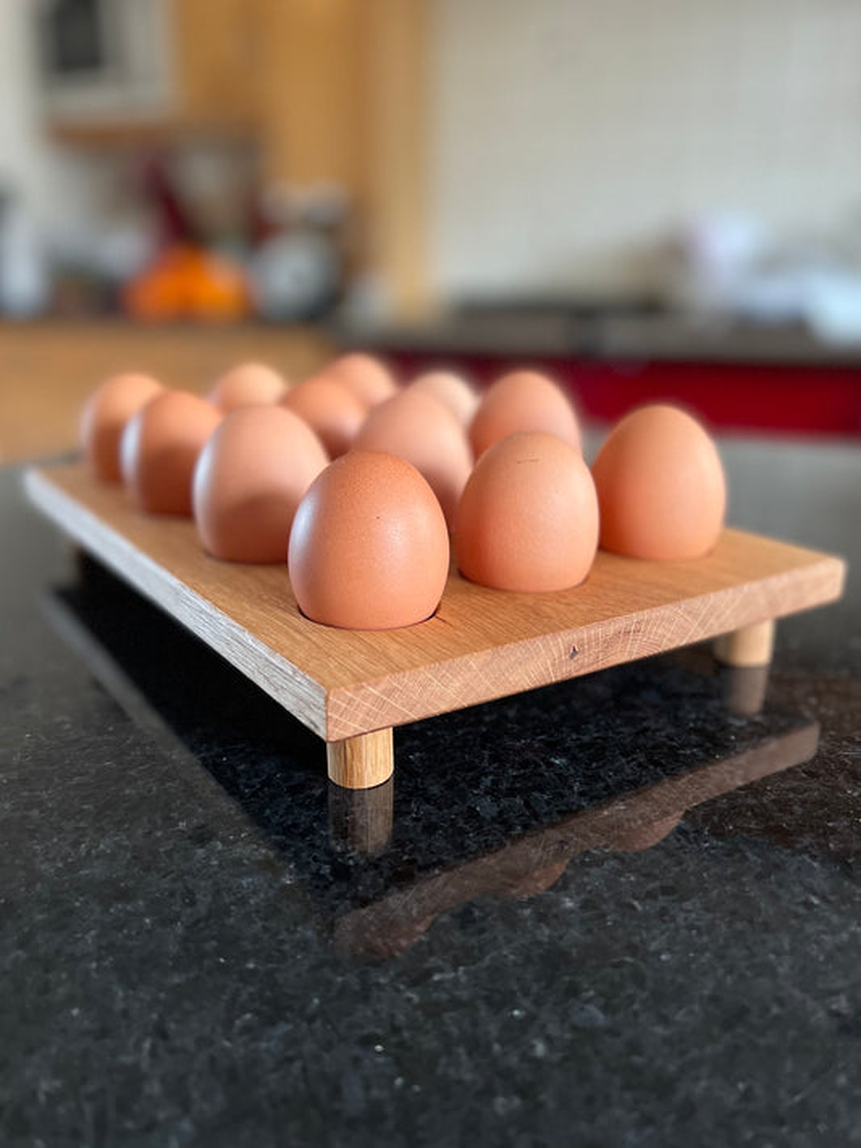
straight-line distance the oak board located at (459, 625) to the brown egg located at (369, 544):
4.0 centimetres.
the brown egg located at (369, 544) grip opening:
5.1 centimetres.
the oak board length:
27.2 centimetres.
